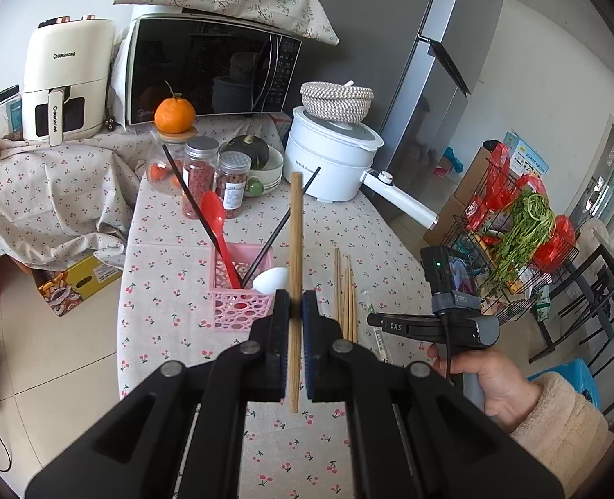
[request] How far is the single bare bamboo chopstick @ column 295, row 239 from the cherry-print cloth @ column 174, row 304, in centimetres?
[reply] 26.4 centimetres.
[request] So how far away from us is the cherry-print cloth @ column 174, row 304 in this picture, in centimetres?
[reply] 31.4 centimetres.
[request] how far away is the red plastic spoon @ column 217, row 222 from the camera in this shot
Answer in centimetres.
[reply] 27.2 centimetres.
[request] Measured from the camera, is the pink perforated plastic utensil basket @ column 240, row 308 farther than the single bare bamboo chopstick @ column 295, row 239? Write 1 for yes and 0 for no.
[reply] 1
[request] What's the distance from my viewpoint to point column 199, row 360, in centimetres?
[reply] 27.4 centimetres.
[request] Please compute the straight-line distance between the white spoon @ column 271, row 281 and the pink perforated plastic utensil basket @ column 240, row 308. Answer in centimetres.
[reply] 7.9 centimetres.
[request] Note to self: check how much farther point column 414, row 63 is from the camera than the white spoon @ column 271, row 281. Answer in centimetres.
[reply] 27.6 centimetres.
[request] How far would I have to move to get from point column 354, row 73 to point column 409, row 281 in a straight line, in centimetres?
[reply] 63.1 centimetres.
